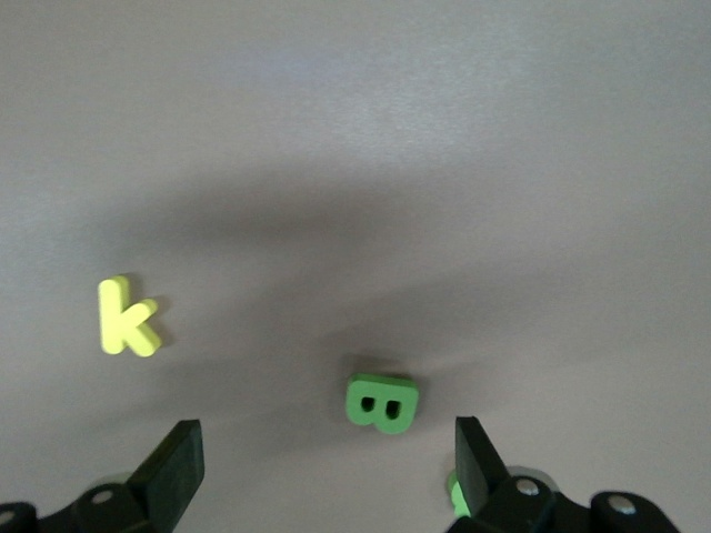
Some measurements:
Question: The small green letter at x=379, y=400 within 0.06 m of the fingers' ends? (yes/no)
Answer: yes

